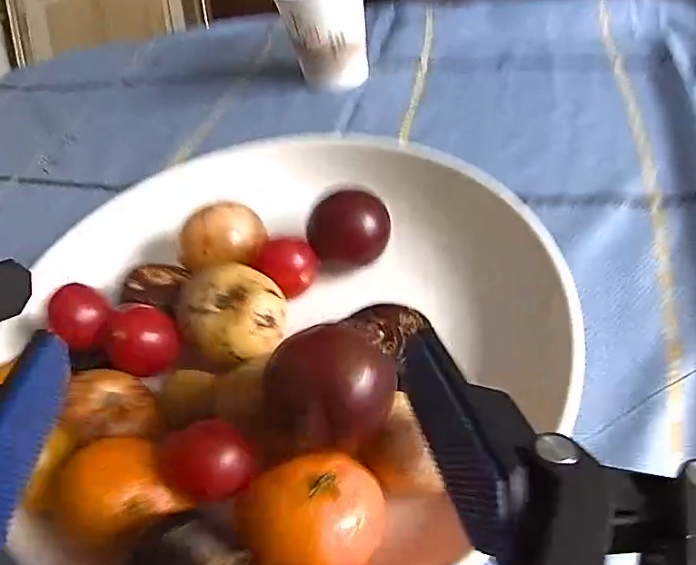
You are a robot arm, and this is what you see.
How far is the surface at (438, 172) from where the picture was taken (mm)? about 270 mm
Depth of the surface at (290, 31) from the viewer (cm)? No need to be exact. about 39 cm
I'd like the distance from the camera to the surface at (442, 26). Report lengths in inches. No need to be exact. about 17 in
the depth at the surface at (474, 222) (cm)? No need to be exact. about 25 cm
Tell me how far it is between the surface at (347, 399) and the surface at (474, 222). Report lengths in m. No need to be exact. about 0.13 m
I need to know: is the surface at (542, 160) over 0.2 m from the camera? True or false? true
